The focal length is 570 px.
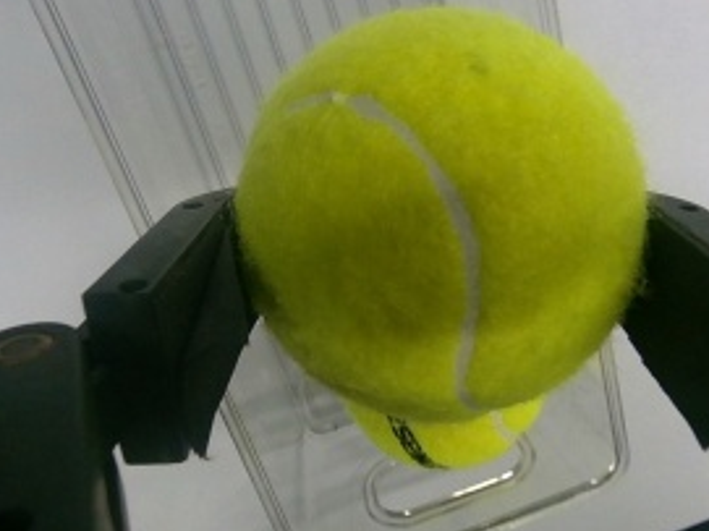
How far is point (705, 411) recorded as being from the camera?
0.082 meters

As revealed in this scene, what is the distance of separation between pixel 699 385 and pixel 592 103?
0.047m

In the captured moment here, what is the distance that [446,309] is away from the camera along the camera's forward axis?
0.272 feet

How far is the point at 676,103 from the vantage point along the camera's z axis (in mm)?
200

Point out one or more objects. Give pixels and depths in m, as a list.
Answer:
- tennis ball [440,213]: 0.079 m

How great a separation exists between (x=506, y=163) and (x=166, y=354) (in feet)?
0.171

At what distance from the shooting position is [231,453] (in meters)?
0.223

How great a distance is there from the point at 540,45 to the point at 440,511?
0.452 ft

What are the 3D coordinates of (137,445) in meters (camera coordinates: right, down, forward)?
(-0.030, 0.025, 0.083)

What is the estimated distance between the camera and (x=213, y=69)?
7.07 inches

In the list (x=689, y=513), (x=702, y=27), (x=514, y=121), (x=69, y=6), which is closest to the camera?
(x=514, y=121)

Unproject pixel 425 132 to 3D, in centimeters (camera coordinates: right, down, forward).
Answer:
(1.0, -1.8, 7.8)

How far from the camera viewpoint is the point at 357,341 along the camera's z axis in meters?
0.090

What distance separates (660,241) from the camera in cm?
9.3

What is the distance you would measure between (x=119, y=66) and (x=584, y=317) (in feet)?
0.510

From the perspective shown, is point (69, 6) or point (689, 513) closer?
point (69, 6)

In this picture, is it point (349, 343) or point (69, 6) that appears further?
point (69, 6)

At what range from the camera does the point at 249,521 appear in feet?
0.768
